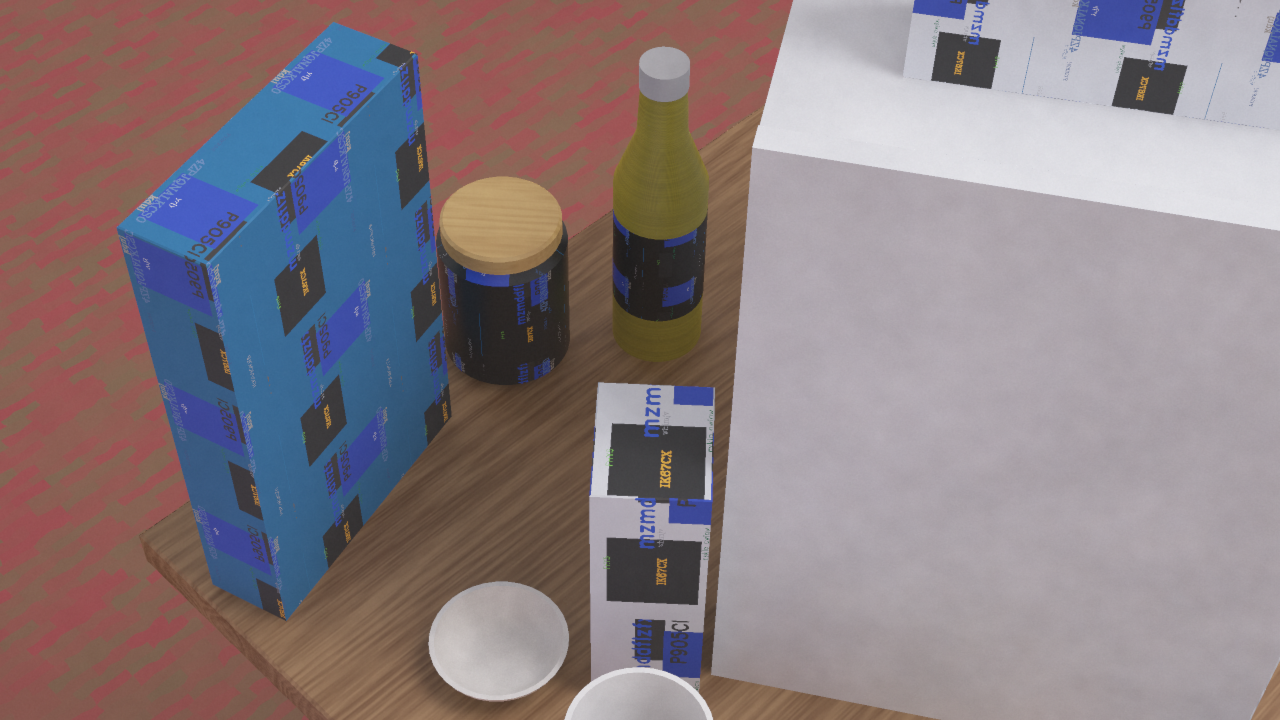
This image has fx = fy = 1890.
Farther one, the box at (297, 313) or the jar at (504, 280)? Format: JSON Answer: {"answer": "jar"}
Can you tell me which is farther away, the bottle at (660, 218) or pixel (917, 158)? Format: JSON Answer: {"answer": "bottle at (660, 218)"}
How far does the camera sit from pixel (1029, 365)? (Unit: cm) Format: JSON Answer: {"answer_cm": 85.5}
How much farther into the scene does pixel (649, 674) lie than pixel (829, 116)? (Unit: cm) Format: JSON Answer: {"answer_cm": 16.2}
